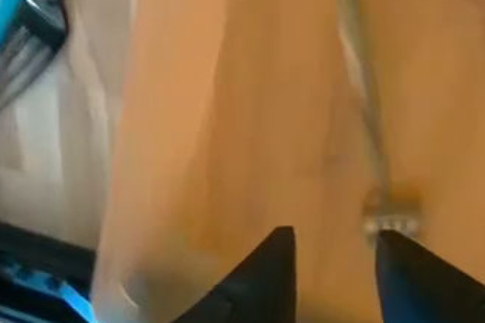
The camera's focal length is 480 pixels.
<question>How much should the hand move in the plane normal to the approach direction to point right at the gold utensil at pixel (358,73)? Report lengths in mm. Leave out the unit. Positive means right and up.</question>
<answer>18, 23</answer>
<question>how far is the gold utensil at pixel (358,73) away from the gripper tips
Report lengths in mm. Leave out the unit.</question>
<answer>114</answer>
